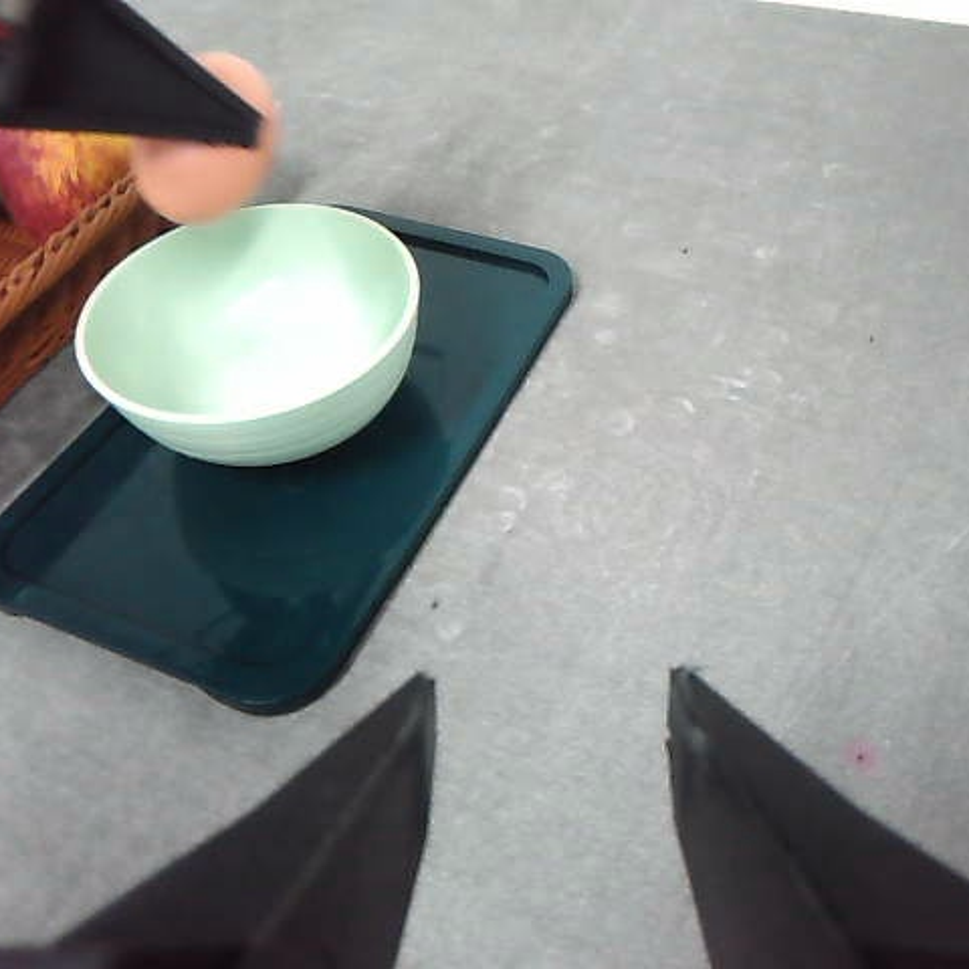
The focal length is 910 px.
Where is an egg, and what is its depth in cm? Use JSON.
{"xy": [188, 180], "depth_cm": 33.4}
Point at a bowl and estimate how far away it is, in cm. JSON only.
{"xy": [251, 338], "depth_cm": 41.5}
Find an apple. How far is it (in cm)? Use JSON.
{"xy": [49, 172], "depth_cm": 42.9}
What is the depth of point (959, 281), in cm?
45.1
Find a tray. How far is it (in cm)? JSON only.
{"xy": [241, 580], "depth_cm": 35.2}
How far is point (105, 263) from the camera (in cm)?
44.1
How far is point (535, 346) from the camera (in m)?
0.427
